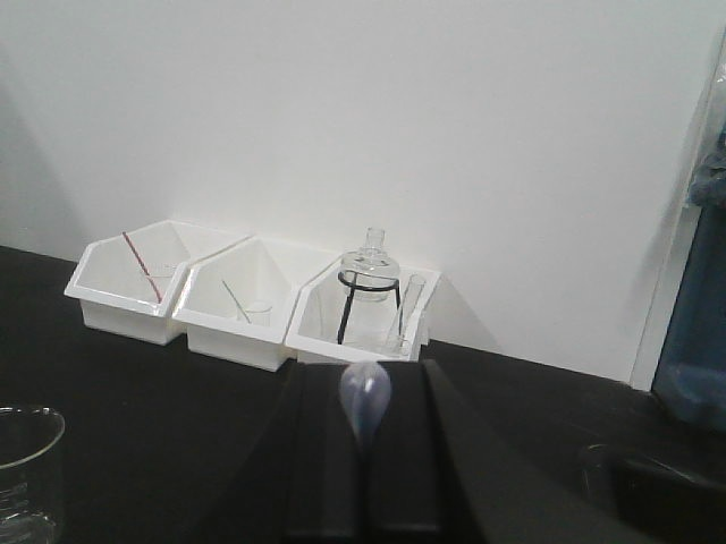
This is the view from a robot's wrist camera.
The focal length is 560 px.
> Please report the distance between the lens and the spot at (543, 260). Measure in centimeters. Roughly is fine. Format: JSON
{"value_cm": 81}
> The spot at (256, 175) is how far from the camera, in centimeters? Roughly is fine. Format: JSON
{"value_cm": 90}
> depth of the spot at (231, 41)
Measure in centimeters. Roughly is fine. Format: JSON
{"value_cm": 86}
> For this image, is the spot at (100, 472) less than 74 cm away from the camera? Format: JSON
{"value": true}
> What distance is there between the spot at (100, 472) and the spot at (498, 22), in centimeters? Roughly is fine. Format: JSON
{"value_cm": 70}
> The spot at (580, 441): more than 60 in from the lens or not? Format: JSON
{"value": false}
